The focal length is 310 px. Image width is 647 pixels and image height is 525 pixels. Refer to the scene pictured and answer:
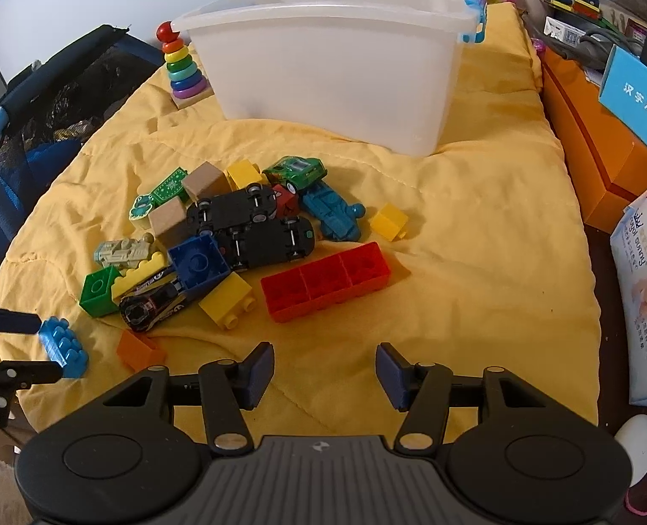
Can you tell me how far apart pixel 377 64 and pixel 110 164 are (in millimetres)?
316

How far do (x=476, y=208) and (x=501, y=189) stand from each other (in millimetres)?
36

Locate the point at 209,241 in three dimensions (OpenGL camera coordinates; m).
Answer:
(-0.074, 0.014, -0.196)

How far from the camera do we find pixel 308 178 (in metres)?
0.21

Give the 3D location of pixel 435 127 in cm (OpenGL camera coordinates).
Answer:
(9.2, 11.2, -23.2)

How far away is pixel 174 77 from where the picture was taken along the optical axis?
340 mm

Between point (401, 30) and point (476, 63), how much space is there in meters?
0.24

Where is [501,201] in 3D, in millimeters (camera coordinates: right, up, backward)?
(140, 49, -218)

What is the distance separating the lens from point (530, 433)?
0.05 m

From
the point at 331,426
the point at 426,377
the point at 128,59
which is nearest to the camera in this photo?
the point at 426,377

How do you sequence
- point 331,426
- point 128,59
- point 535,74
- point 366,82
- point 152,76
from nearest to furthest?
point 331,426
point 366,82
point 535,74
point 152,76
point 128,59

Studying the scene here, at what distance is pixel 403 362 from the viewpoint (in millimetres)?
103

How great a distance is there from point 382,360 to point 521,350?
0.344 ft

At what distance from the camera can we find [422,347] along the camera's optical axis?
0.17 meters

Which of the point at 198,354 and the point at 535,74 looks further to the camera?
the point at 535,74

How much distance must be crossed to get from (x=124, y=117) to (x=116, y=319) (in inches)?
13.59

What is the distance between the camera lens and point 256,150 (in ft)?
0.91

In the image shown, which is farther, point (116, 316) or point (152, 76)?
point (152, 76)

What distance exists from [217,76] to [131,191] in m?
0.14

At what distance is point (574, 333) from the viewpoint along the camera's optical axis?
154 mm

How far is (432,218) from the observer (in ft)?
0.71

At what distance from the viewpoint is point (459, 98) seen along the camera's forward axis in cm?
30.3

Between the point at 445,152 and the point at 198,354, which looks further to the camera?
the point at 445,152
